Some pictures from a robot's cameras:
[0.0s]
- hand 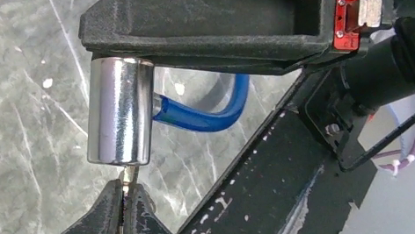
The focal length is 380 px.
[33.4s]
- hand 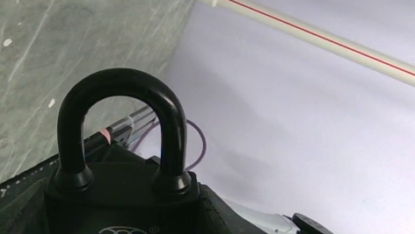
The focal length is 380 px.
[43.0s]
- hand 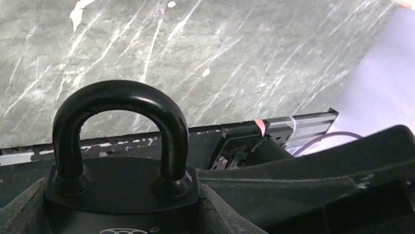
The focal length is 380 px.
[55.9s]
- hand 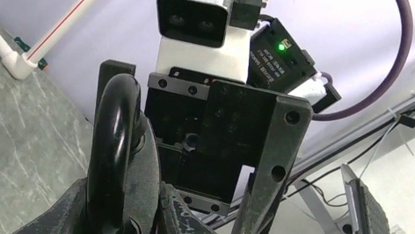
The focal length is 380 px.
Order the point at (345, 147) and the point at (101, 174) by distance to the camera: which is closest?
point at (101, 174)

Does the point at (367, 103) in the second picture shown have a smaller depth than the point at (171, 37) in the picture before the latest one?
No

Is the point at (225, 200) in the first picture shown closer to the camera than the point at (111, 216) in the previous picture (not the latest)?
No

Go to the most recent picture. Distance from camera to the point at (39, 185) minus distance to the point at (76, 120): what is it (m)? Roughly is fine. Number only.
-0.22

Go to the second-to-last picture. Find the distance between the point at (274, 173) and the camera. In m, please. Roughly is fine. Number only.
0.18

